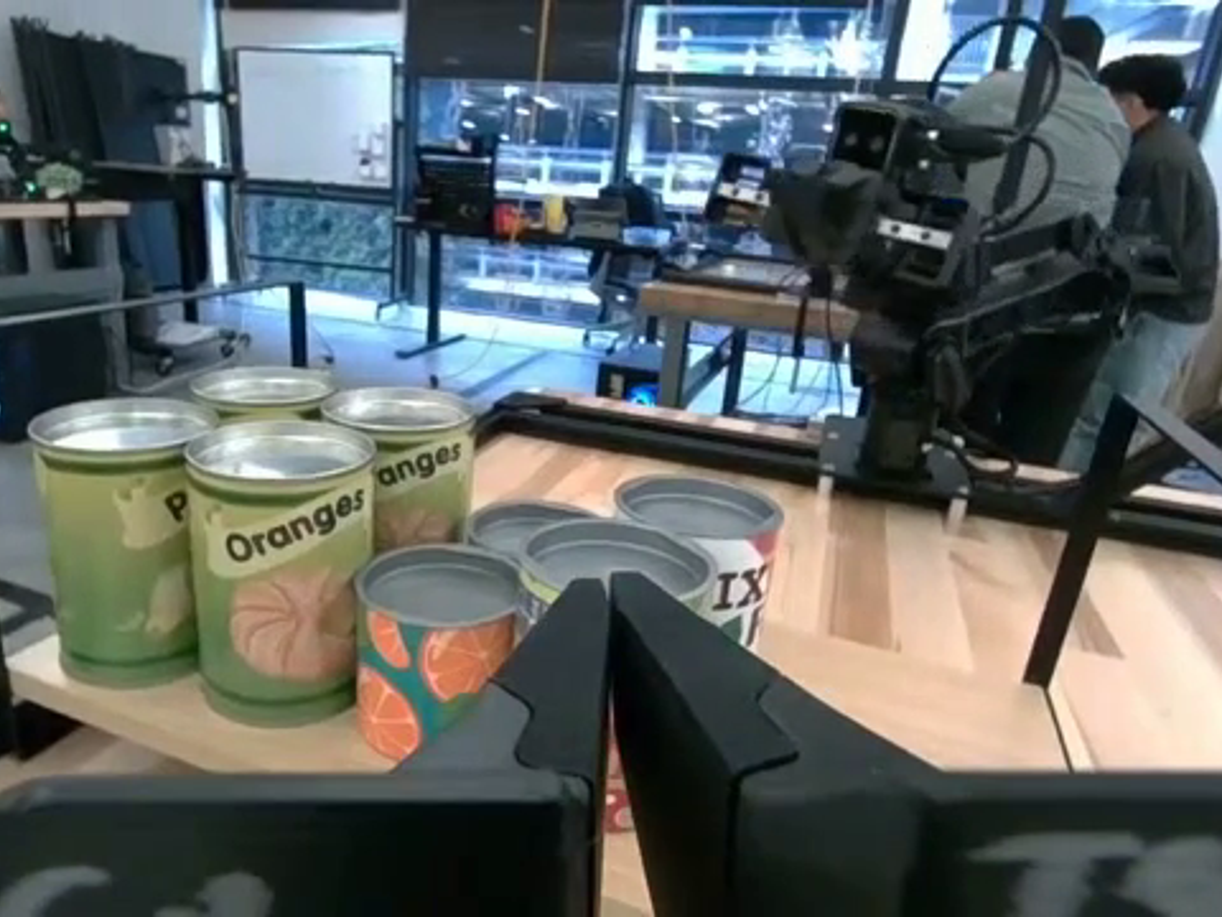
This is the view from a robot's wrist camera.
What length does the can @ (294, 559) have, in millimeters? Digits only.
110
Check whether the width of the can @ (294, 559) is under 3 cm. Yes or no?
no
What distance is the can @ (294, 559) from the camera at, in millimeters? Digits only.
287
